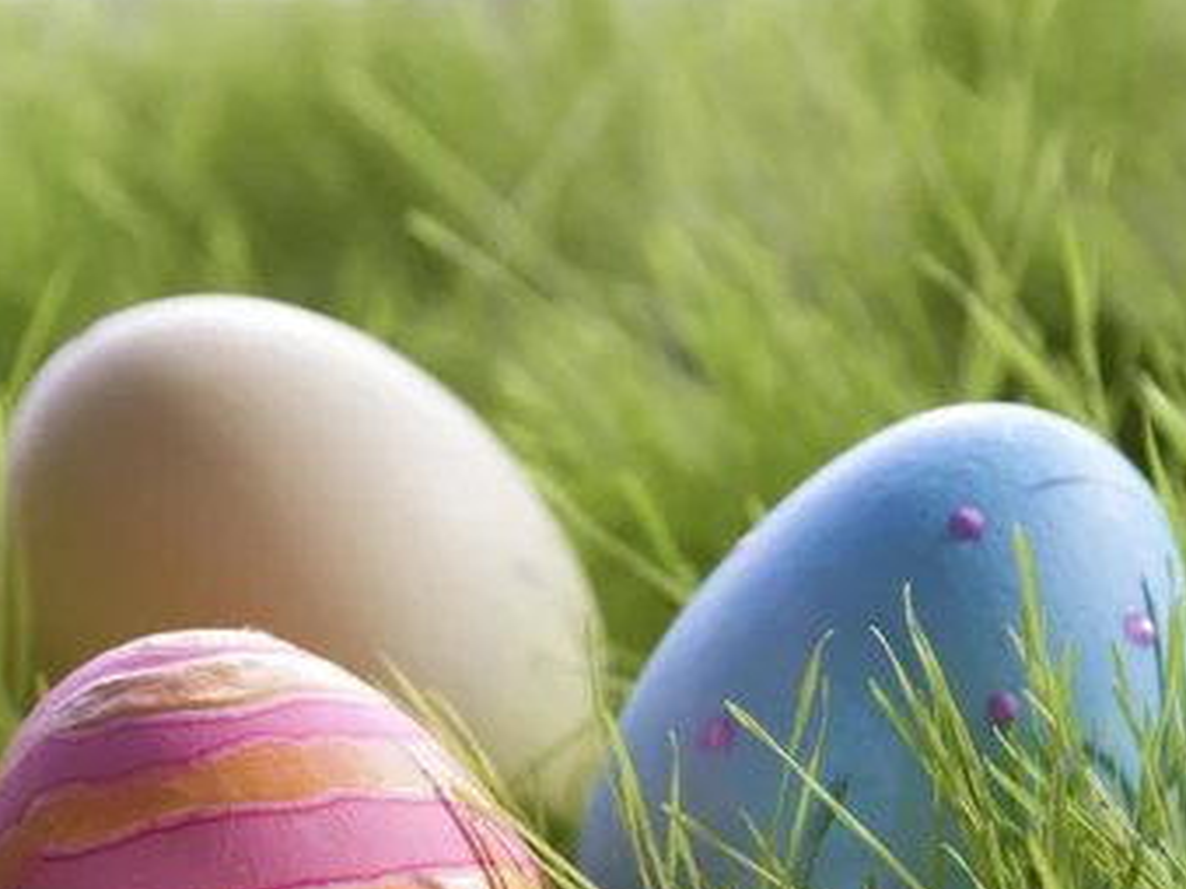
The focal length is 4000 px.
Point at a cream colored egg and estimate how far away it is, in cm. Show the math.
Position in the image: (299, 519)
Opposite edges: (26, 393), (593, 652)
Apparent size = sqrt((593 - 26)^2 + (652 - 393)^2) = 623 px
Real size ≈ 5.5 cm
Depth = focal length * real size / apparent size = 4000 * 5.5 / 623 = 35.3 cm
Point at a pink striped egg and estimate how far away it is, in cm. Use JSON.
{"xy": [239, 834], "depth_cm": 28.2}
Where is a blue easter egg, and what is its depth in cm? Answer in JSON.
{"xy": [858, 621], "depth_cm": 30.6}
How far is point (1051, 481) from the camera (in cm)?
31.5
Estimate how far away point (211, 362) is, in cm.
35.9
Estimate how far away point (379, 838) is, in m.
0.29
